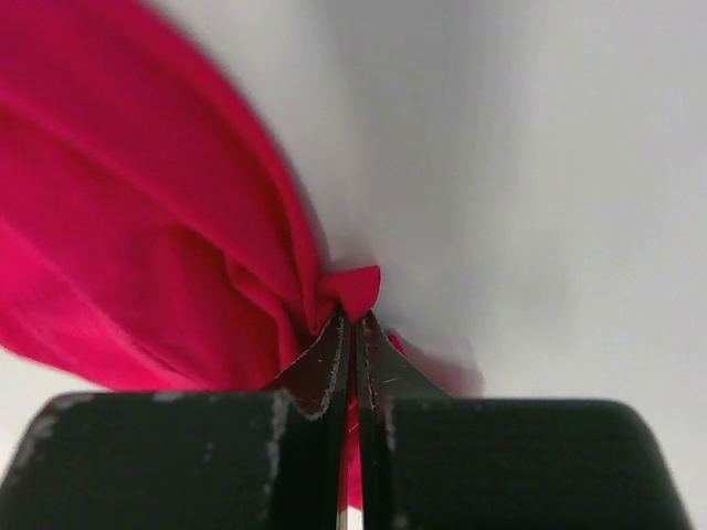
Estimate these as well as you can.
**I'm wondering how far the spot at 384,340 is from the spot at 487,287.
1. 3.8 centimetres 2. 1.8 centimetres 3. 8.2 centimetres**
1. 3.8 centimetres

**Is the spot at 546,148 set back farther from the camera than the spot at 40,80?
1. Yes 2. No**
2. No

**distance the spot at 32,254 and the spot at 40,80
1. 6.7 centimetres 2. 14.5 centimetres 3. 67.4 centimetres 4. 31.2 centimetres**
1. 6.7 centimetres

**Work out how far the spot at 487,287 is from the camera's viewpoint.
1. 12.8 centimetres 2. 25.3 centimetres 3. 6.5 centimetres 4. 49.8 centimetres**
1. 12.8 centimetres

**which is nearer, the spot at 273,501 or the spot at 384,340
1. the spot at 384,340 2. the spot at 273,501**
2. the spot at 273,501

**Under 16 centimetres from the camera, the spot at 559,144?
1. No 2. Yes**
2. Yes

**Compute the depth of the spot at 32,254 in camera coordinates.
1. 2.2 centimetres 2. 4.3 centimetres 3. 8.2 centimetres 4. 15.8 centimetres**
4. 15.8 centimetres

